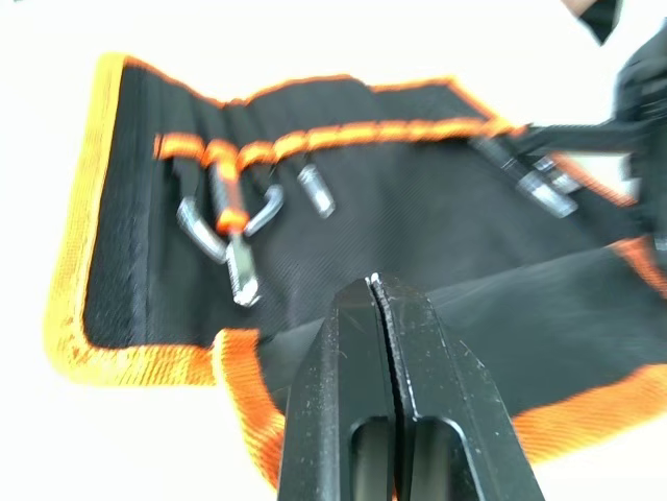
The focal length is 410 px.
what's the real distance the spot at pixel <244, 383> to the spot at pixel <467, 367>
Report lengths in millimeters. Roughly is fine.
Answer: 56 millimeters
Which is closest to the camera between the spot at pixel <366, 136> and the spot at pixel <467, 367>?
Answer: The spot at pixel <467, 367>
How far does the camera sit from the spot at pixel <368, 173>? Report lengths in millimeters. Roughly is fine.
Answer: 171 millimeters
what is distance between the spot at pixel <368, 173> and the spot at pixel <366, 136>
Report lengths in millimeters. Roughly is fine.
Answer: 23 millimeters
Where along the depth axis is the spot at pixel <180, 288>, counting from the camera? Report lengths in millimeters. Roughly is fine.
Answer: 120 millimeters
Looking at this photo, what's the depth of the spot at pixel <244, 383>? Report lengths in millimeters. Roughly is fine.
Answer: 99 millimeters
